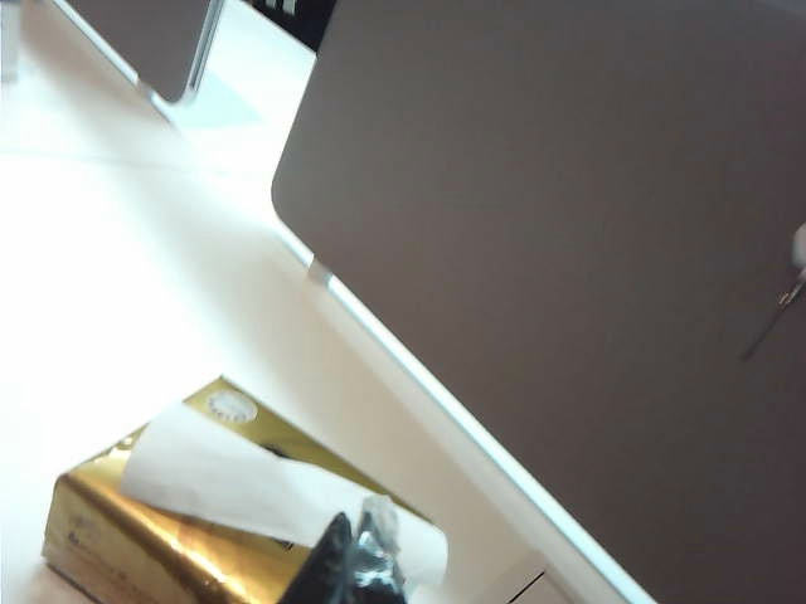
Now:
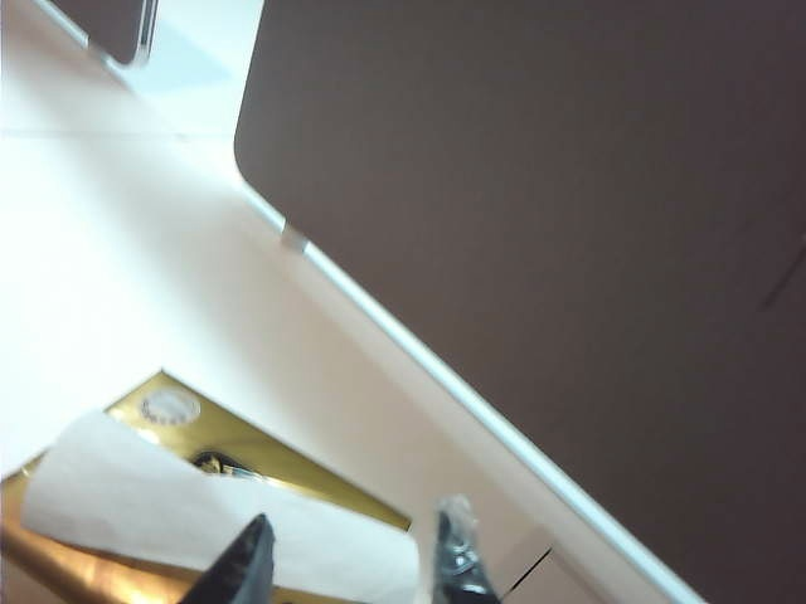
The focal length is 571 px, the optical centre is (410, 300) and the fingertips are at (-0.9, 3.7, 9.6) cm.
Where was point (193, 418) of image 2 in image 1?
[251, 418]
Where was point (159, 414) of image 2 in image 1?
[224, 411]
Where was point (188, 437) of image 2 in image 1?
[249, 432]
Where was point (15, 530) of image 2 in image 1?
[112, 496]
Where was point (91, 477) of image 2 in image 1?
[183, 453]
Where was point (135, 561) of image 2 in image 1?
[214, 526]
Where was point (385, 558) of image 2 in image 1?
[421, 542]
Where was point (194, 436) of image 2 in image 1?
[254, 432]
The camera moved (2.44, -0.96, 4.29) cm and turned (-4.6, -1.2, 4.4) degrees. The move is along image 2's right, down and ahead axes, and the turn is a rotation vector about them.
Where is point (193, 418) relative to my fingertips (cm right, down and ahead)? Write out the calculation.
Same point in image 1: (251, 418)
Lens distortion: small
With the camera's turn undone = (251, 418) rotated by (4.6, 1.2, -4.4) degrees = (273, 382)
Parallax in x = 273 − 193 = 80 px
Pixels from centre = 273 − 410 = -137 px
Depth = (focal length × move right − pixels from centre × move ahead) / parallax = (571 × 2.44 − (-137) × 4.29) / 80 = (1393.24 − (-587.73)) / 80 = 1980.97 / 80 = 24.8 cm
Right of the camera = (x − centre x) × depth / focal length = (193 − 410) × 24.8 / 571 = -9.4 cm
Down from the camera = (y − centre y) × depth / focal length = (418 − 300) × 24.8 / 571 = 5.1 cm
From the fingertips = (right, down, depth) − fingertips = (-9.4, 5.1, 24.8) − (-0.9, 3.7, 9.6) = (-8.5, 1.4, 15.2) cm
Between the fingers? no
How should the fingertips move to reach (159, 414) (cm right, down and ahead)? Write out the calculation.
Same point in image 1: (224, 411)
Lens distortion: small
With the camera's turn undone = (224, 411) rotated by (4.6, 1.2, -4.4) degrees = (247, 377)
Parallax in x = 247 − 159 = 88 px
Pixels from centre = 247 − 410 = -163 px
Depth = (focal length × move right − pixels from centre × move ahead) / parallax = (571 × 2.44 − (-163) × 4.29) / 88 = (1393.24 − (-699.27)) / 88 = 2092.51 / 88 = 23.8 cm
Right of the camera = (x − centre x) × depth / focal length = (159 − 410) × 23.8 / 571 = -10.5 cm
Down from the camera = (y − centre y) × depth / focal length = (414 − 300) × 23.8 / 571 = 4.8 cm
From the fingertips = (right, down, depth) − fingertips = (-10.5, 4.8, 23.8) − (-0.9, 3.7, 9.6) = (-9.6, 1.1, 14.2) cm
Between the fingers? no
